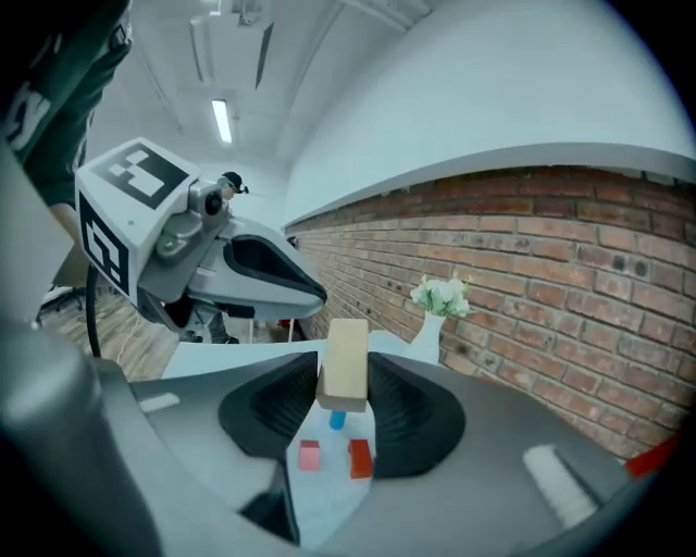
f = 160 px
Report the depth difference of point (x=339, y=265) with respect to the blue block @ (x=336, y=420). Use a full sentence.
The difference in camera distance, point (x=339, y=265) minus the blue block @ (x=336, y=420), is 98.0cm.
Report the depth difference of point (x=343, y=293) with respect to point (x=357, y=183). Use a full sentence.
The difference in camera distance, point (x=343, y=293) minus point (x=357, y=183), is 29.9cm.
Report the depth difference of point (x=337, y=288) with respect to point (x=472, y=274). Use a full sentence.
The difference in camera distance, point (x=337, y=288) minus point (x=472, y=274), is 77.0cm.
